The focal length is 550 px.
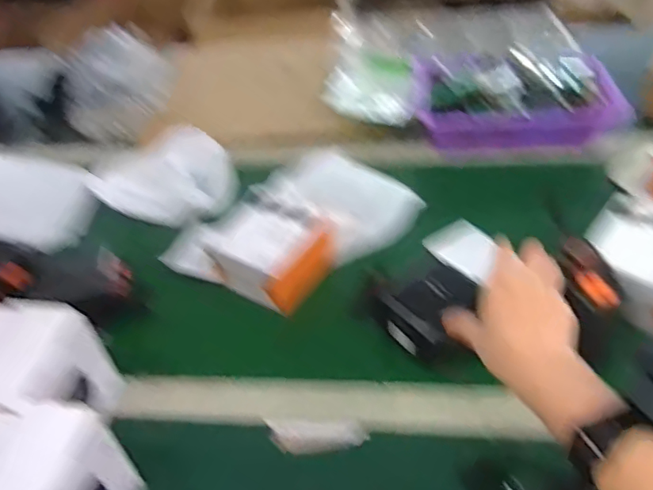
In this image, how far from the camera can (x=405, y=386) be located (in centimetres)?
52.8

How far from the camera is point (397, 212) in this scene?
0.691 m

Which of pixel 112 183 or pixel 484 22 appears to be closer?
pixel 112 183

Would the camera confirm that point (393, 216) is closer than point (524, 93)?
Yes

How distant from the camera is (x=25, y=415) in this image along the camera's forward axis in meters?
0.394

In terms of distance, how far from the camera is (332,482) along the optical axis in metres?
0.471

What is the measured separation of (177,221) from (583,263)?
493 millimetres

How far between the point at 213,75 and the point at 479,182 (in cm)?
73.6

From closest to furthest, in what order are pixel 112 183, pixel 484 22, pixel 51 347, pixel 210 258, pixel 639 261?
1. pixel 51 347
2. pixel 639 261
3. pixel 210 258
4. pixel 112 183
5. pixel 484 22

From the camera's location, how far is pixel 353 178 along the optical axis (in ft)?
2.360

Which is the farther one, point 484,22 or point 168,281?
point 484,22

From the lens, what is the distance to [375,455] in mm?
485

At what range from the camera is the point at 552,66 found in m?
0.815

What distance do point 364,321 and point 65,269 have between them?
339mm

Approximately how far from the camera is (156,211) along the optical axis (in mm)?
732

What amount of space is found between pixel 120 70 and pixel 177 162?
1.327 ft

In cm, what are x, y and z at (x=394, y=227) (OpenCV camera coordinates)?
(8.5, -2.2, 69.1)

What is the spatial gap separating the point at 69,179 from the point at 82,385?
41.6 cm

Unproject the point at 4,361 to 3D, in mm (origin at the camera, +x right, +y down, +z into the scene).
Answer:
(-269, 97, 462)

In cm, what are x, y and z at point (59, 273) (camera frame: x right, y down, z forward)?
(-29.9, 3.2, 62.0)

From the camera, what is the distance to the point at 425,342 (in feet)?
1.805

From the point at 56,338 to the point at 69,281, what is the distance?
15.0 cm

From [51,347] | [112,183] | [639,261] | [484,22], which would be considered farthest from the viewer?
[484,22]
